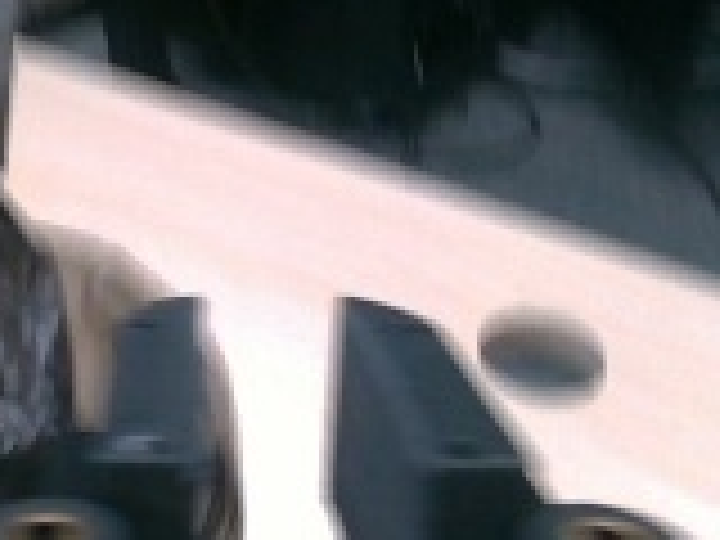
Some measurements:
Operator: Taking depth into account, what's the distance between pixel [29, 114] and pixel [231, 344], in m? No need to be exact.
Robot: 0.23
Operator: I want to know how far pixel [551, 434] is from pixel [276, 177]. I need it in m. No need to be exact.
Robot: 0.20
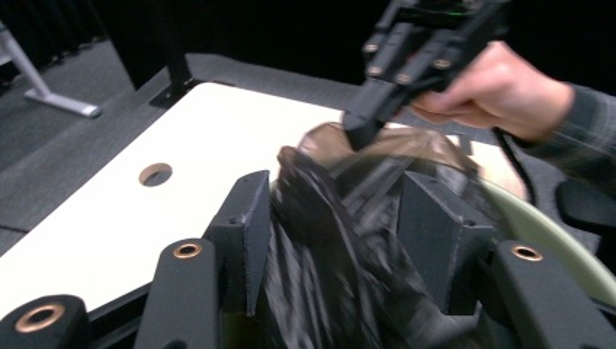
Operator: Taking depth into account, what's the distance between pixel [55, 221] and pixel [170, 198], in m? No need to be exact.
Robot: 0.15
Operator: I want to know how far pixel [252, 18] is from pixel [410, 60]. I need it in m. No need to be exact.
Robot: 1.36
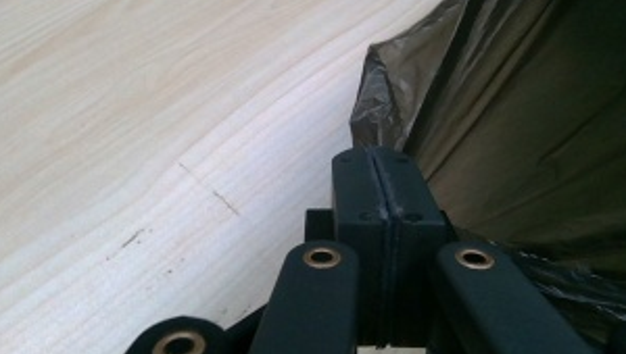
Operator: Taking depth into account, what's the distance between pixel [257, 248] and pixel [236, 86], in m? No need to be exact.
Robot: 0.11
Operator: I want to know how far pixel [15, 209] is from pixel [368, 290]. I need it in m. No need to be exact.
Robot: 0.22
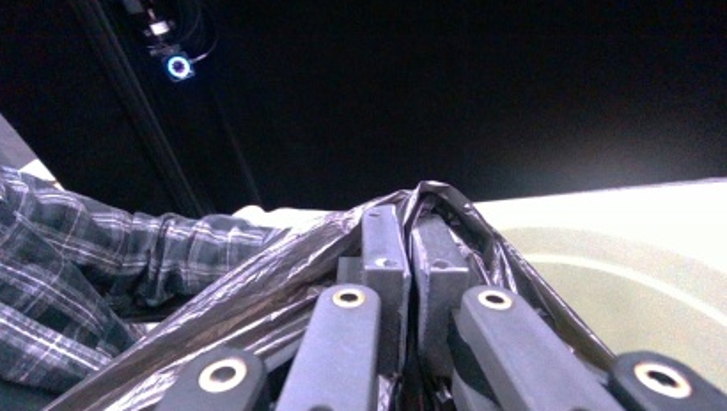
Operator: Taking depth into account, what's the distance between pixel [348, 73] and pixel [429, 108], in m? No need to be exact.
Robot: 0.26
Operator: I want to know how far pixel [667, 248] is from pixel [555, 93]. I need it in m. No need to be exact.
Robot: 0.97
